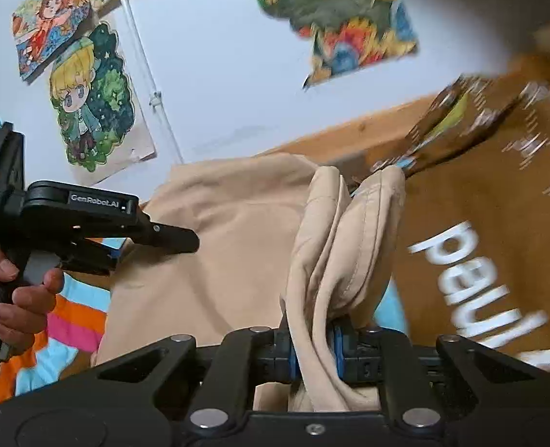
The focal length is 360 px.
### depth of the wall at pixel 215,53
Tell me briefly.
I'd say 67.9 centimetres.

